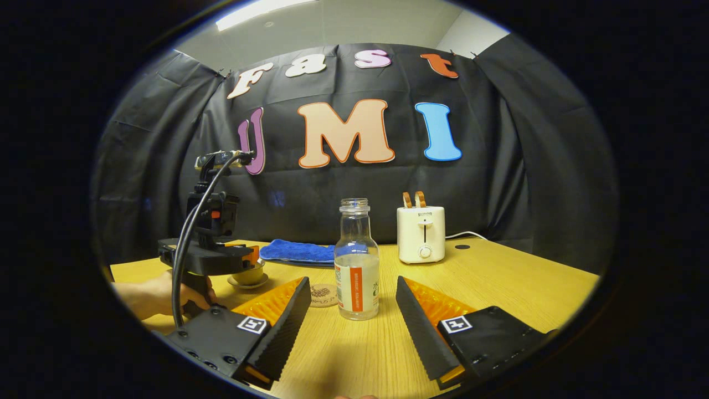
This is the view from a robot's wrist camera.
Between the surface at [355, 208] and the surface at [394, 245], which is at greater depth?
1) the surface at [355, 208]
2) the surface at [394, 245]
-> 2) the surface at [394, 245]
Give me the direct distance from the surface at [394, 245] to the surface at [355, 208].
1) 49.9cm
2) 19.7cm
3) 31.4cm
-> 1) 49.9cm
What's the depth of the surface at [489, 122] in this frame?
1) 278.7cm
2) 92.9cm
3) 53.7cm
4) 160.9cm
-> 3) 53.7cm
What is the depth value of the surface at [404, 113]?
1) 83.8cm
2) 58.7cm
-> 2) 58.7cm
